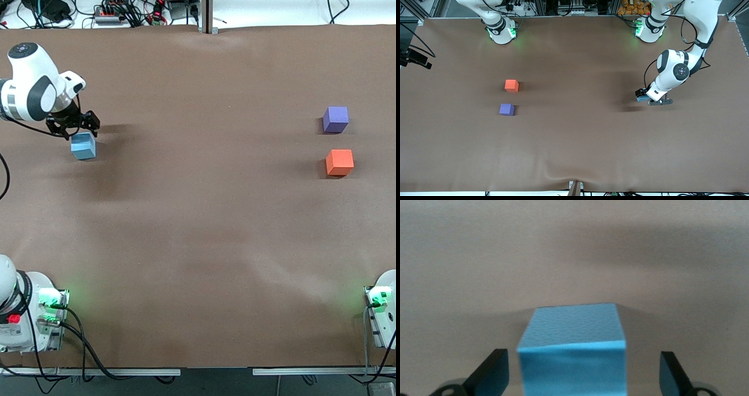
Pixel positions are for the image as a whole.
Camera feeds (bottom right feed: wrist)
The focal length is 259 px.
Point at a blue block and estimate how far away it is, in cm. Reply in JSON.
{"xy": [573, 373], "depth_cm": 13.8}
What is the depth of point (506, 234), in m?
0.186
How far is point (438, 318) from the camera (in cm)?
19.6
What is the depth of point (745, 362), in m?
0.219
